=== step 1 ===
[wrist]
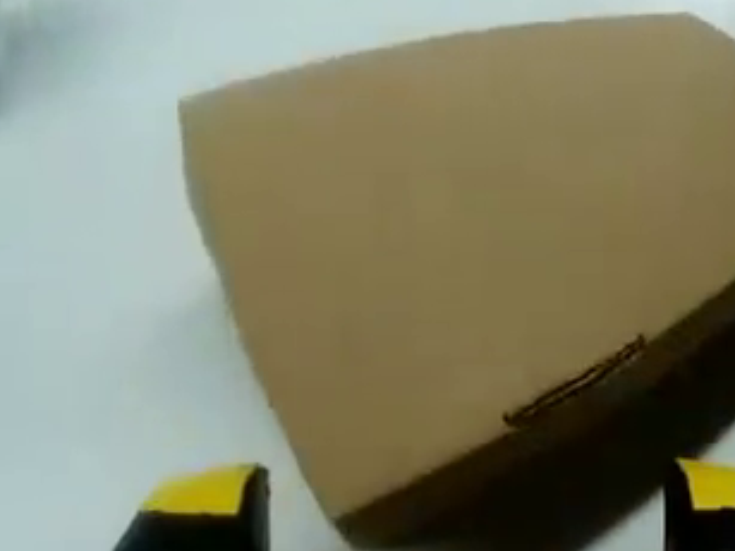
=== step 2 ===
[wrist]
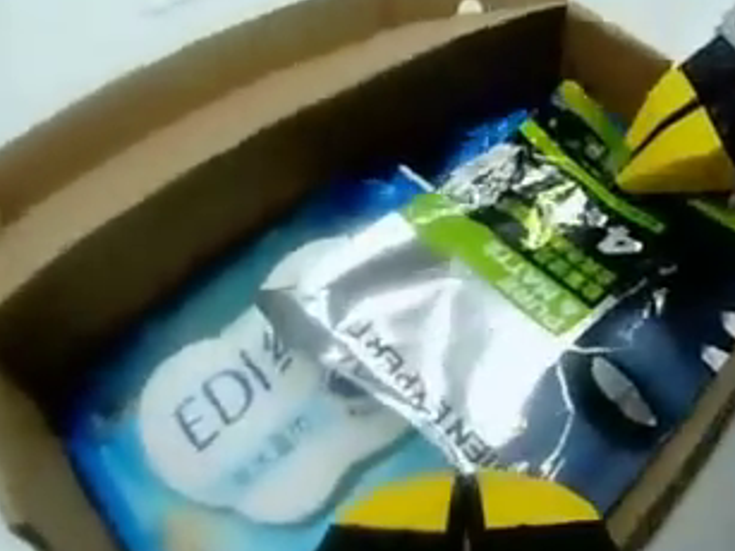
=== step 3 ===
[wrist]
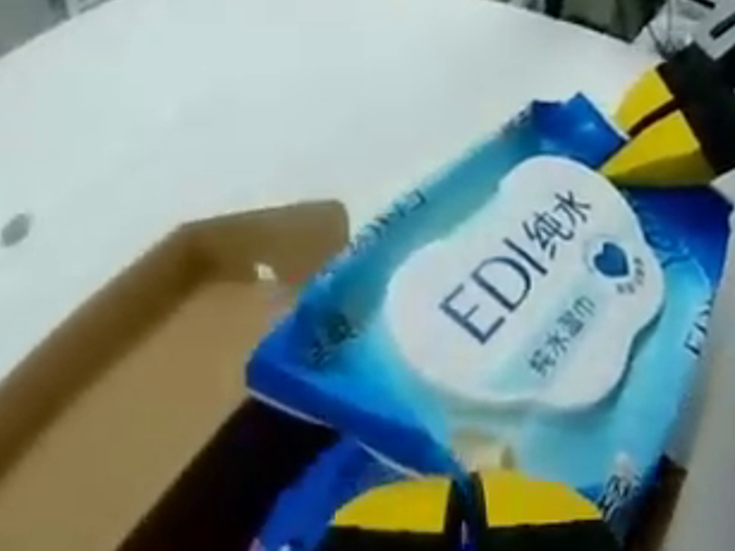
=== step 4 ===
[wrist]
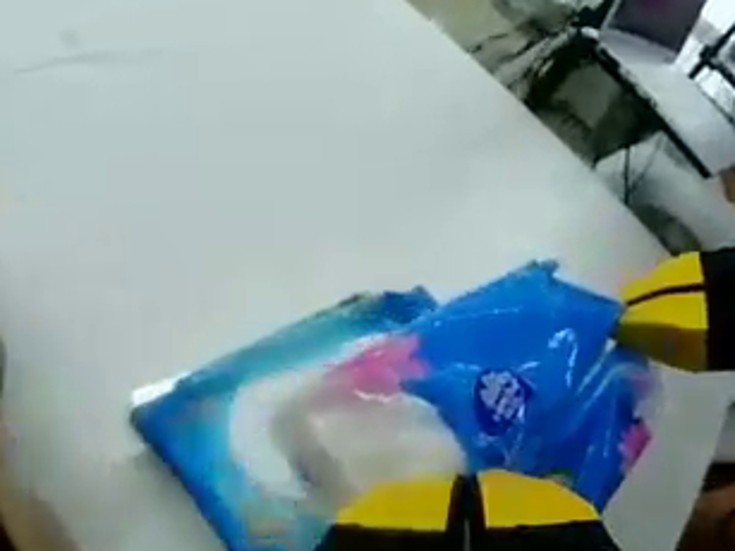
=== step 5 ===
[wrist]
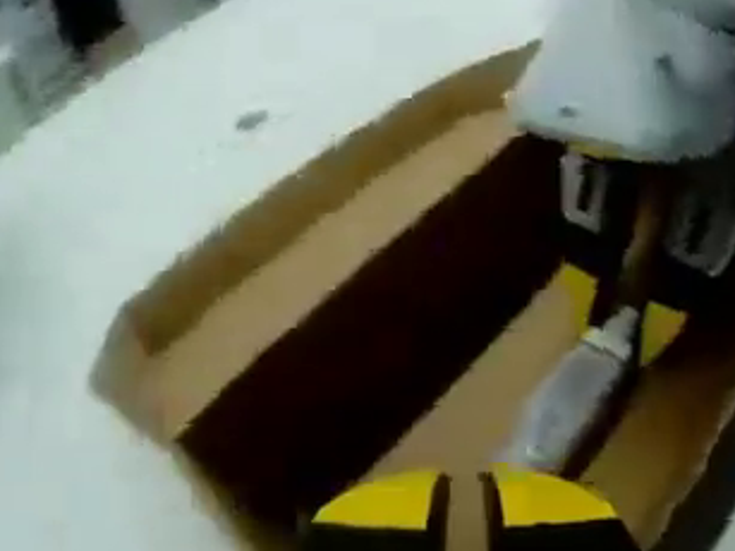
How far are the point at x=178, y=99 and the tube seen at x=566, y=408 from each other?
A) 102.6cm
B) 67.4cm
B) 67.4cm
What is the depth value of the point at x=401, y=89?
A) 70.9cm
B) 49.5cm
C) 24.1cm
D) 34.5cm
B) 49.5cm
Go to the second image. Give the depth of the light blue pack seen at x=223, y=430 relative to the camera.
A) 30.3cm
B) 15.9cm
B) 15.9cm
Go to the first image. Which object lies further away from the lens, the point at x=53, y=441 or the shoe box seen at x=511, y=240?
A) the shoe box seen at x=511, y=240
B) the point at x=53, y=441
B) the point at x=53, y=441
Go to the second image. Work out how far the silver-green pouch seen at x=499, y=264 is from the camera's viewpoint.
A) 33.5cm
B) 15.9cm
B) 15.9cm
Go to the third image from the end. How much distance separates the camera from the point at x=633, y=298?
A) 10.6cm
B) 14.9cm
B) 14.9cm
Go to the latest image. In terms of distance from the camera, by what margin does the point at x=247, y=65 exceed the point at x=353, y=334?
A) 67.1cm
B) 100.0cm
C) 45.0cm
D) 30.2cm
C) 45.0cm
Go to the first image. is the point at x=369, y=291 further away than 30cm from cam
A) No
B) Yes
A) No
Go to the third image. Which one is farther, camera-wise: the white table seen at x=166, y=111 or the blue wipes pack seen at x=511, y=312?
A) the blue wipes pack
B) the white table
B) the white table
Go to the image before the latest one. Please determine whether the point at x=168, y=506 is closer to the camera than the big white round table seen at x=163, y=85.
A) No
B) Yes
B) Yes
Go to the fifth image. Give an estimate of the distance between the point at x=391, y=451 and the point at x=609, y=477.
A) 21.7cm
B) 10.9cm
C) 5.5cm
B) 10.9cm
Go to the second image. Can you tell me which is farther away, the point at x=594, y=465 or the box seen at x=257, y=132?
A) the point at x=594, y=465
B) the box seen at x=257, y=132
B) the box seen at x=257, y=132
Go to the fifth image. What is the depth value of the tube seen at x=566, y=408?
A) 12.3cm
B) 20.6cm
B) 20.6cm
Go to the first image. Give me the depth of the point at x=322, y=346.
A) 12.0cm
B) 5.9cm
A) 12.0cm
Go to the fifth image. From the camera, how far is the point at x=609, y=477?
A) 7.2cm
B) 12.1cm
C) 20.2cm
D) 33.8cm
C) 20.2cm
